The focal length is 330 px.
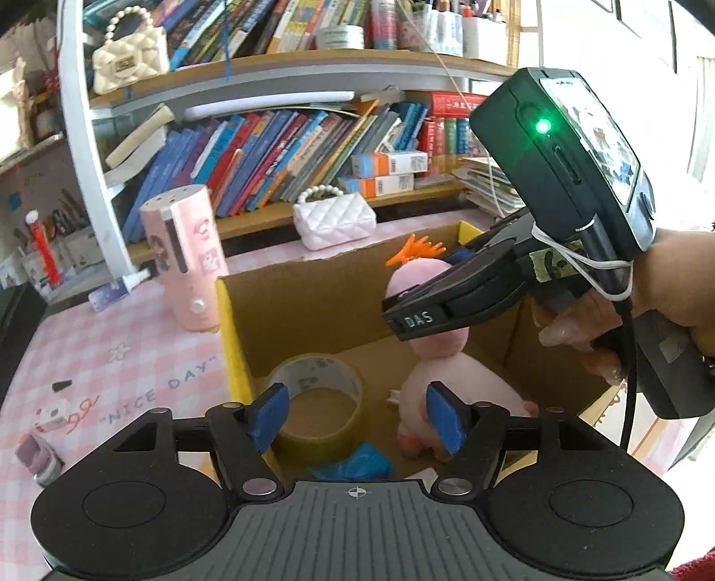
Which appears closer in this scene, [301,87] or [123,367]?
[123,367]

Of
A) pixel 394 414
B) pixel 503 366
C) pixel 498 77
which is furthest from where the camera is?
pixel 498 77

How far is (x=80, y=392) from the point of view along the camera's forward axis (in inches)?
11.62

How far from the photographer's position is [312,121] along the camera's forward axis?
551 millimetres

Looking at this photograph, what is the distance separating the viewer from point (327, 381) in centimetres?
29.9

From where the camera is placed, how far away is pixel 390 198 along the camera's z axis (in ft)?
2.068

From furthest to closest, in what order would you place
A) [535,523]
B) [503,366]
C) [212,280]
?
1. [212,280]
2. [503,366]
3. [535,523]

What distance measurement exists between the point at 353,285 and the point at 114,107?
565 mm

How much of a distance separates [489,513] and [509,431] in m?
0.039

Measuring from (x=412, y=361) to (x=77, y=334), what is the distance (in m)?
0.501

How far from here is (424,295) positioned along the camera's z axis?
153 millimetres

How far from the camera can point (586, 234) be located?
0.086m

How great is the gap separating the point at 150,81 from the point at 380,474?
1.923ft

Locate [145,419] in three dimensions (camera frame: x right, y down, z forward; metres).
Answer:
(-0.062, 0.032, 0.079)

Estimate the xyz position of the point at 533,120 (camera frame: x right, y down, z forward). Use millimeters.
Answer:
(55, -59, 82)

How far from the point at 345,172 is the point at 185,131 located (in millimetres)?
324

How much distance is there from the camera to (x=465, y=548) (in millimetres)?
43

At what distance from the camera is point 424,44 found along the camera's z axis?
0.461 metres

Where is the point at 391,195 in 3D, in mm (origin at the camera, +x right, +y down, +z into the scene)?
(63, -223, 633)

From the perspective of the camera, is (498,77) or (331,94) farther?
(498,77)

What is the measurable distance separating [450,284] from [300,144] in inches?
21.36

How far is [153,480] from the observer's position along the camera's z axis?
0.055 metres

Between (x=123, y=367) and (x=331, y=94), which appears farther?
(x=331, y=94)
